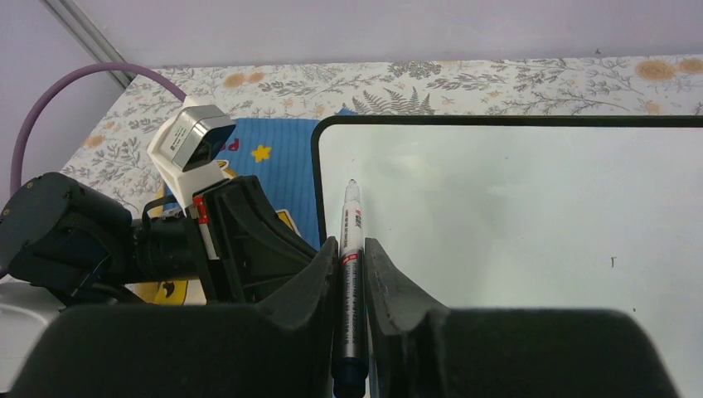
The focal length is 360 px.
Query: The spot at pixel (162, 94) is less than 1400 mm from camera, true? Return JSON.
Result: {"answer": true}
Query: The spot at pixel (620, 59) is less than 200 mm from camera, true? Return JSON.
Result: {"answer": false}
Query: The spot at pixel (95, 203) is less than 590 mm from camera, true? Return JSON.
Result: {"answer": true}
